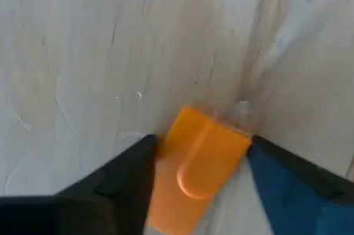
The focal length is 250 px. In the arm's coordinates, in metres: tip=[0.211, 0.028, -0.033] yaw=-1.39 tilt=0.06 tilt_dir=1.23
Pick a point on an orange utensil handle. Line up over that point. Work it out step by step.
Orange utensil handle: pixel (198, 166)
Spot straight below the gripper: (203, 145)
Error right in the picture: about -0.003 m
Error up in the picture: about -0.005 m
Picture right, in the arm's axes = (cos(yaw), sin(yaw)) = (cos(-1.39), sin(-1.39)) = (0.180, -0.984)
Picture up, in the arm's axes = (-sin(yaw), cos(yaw)) = (0.984, 0.180)
Move = error right * picture right + error up * picture up = -0.003 * (0.180, -0.984) + (-0.005) * (0.984, 0.180) = (-0.005, 0.002) m
Target = tip + move = (0.211, 0.028) + (-0.005, 0.002) = (0.206, 0.030) m
Distance to move = sqrt((-0.005)^2 + 0.002^2) = 0.005 m
Lined up already (within 0.02 m)? 0.005 < 0.02, so yes
